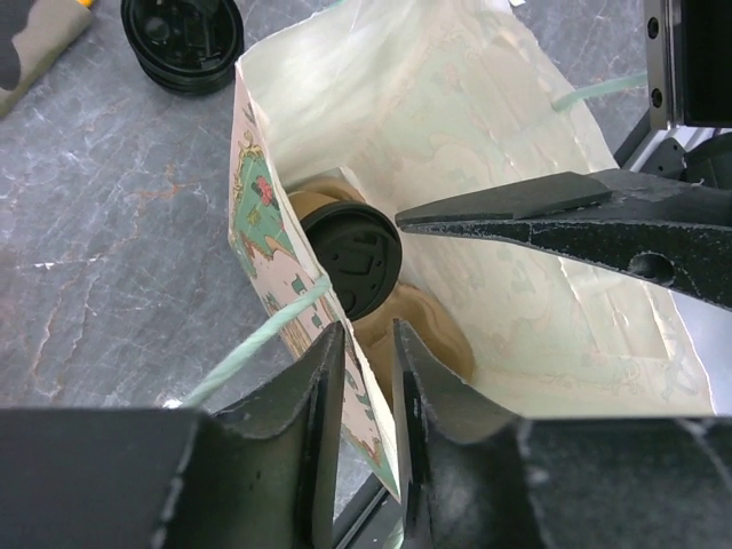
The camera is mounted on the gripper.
For this image, determine the depth of the spot at <284, 432>. -> ~62 mm.
Report the depth value at the spot at <508, 349>. -> ~306 mm.
Is the spot at <203, 56> further away from the camera than the spot at <360, 308>? Write 1 for yes and 0 for no. -> 1
From this vantage point, how far off is the spot at <97, 212>? -> ~364 mm.
Give me the direct distance from the spot at <39, 81> to the spot at <360, 308>. -> ~328 mm.
From where this photo was taken, how far away is the spot at <172, 216>? -> ~380 mm.
Work out how far the spot at <39, 81> is from the camera's viewpoint. -> ~364 mm.
If I drew a straight line from the spot at <97, 212> to the spot at <172, 216>, how long would it be? -> ~57 mm.
